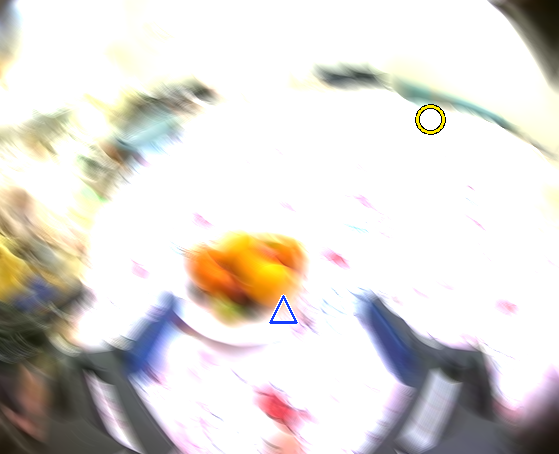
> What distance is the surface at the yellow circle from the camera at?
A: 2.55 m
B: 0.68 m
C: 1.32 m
B
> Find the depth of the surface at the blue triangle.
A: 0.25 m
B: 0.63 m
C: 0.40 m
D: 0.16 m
A
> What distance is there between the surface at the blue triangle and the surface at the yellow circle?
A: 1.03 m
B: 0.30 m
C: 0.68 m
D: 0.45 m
A
